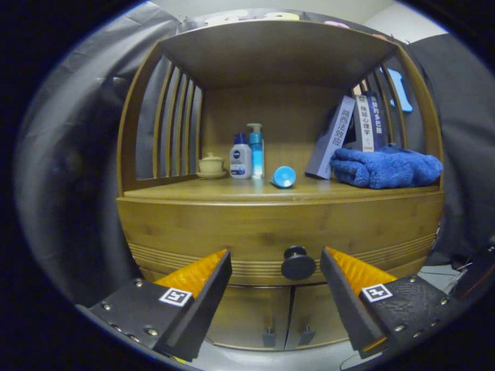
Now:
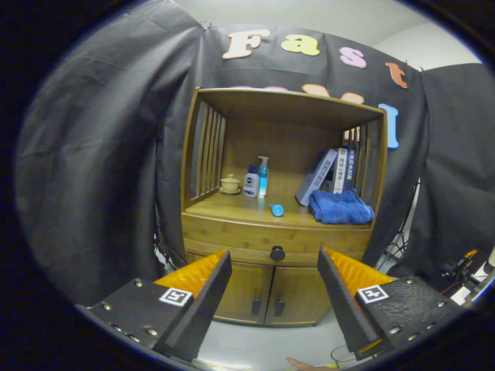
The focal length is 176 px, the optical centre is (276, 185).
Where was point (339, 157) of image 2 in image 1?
[359, 104]
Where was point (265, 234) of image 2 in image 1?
[265, 223]
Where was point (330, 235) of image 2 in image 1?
[390, 210]
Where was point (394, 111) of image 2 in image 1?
[397, 74]
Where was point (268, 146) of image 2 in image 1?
[260, 115]
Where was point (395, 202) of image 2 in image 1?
hidden
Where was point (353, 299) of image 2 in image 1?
on the gripper
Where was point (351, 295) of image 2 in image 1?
on the gripper
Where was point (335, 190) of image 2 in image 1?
[365, 152]
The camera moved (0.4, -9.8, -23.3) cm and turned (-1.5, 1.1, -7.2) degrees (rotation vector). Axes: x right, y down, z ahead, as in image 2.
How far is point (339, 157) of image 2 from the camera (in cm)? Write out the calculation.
In image 1: (359, 104)
Lens distortion: too large to triangulate
Depth by eye ~ 60.3 cm
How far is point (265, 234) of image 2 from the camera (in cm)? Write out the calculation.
In image 1: (265, 223)
Lens distortion: too large to triangulate
Depth by eye ~ 43.0 cm
